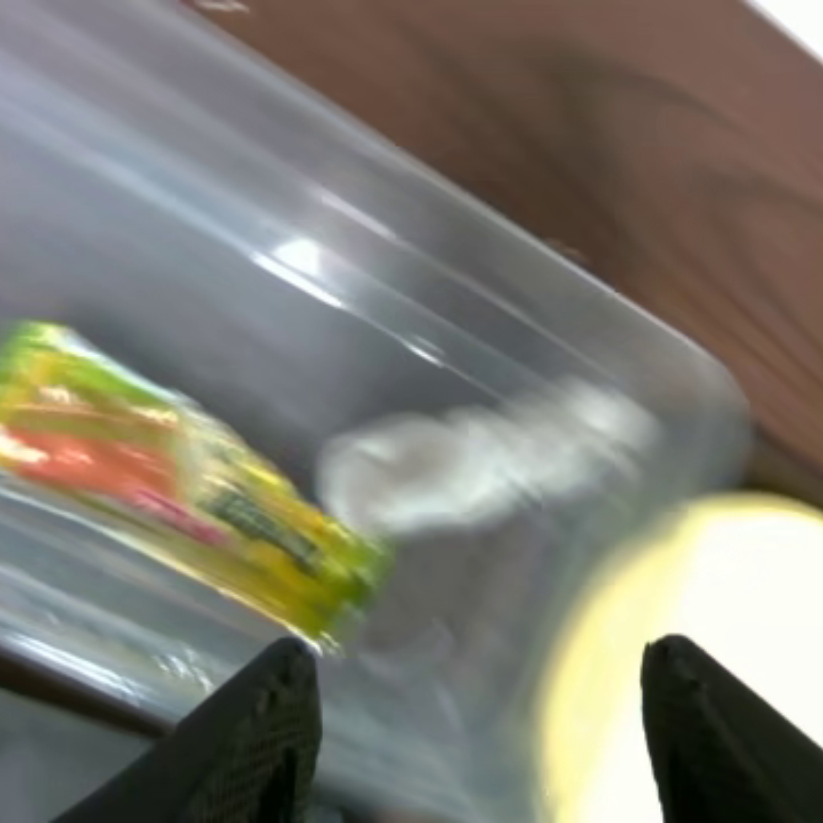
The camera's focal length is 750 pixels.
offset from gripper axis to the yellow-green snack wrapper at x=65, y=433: Left by 12.3 cm and down by 3.1 cm
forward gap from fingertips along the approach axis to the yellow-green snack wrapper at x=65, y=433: 12.6 cm
